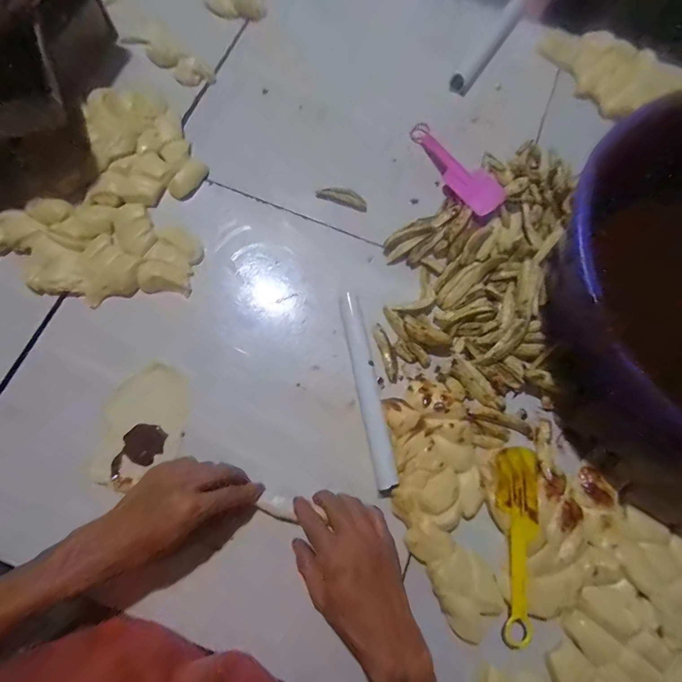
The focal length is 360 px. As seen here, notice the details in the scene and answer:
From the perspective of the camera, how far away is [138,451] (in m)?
0.402

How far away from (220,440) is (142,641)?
18.8 cm

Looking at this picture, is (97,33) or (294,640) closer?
(294,640)

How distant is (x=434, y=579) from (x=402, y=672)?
4.39 inches

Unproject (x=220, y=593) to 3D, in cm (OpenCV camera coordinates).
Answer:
(-13.5, 28.2, 39.7)

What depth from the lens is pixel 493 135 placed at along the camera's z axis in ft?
1.783

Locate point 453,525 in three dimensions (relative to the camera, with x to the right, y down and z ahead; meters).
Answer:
(0.126, 0.205, 0.397)

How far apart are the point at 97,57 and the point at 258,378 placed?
0.614m

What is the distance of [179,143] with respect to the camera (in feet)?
1.665

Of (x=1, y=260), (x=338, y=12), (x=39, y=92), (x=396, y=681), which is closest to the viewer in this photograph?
(x=396, y=681)

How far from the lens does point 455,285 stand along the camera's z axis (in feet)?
1.538

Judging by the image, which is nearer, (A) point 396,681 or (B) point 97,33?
(A) point 396,681

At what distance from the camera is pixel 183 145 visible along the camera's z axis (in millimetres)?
507

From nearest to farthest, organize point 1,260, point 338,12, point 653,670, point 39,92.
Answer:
point 653,670 → point 39,92 → point 1,260 → point 338,12

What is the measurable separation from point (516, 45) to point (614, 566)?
2.459 ft

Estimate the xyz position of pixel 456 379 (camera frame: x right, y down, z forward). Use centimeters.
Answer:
(14.2, 4.8, 43.9)

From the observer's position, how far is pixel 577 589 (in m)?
0.384

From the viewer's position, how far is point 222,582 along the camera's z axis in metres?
0.402

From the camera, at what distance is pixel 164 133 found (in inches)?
20.12

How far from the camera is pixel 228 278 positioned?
1.530 ft

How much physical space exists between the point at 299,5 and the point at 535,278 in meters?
0.523

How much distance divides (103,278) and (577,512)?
0.625 m
